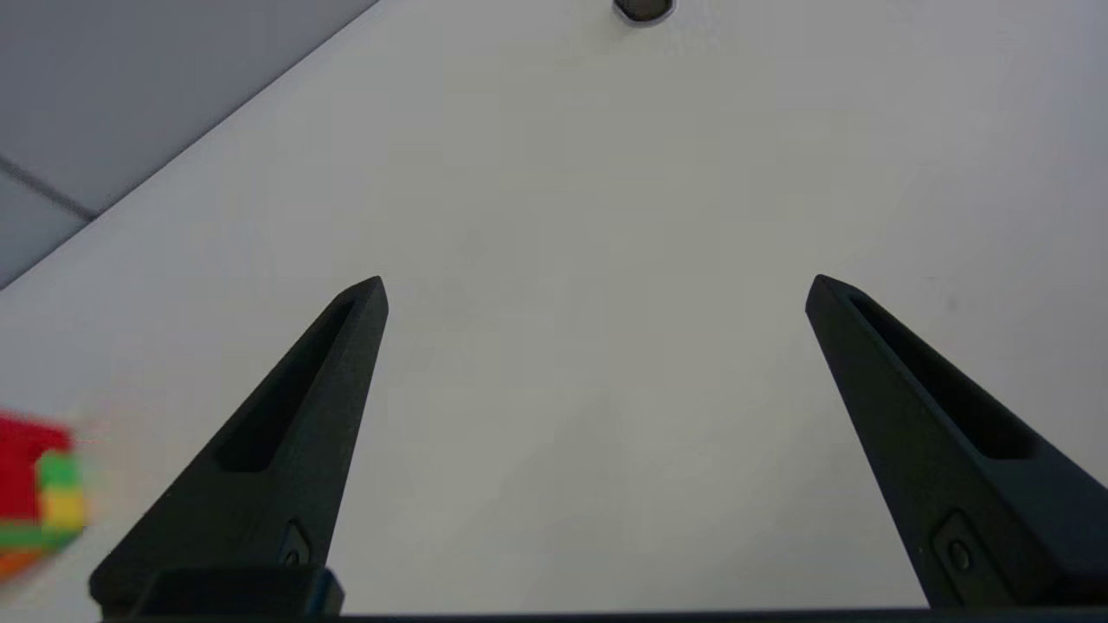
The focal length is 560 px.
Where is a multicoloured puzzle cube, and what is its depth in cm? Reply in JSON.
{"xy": [35, 484], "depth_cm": 25.3}
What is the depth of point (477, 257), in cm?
28.7
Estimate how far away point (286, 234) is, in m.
0.31
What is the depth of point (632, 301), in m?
0.26
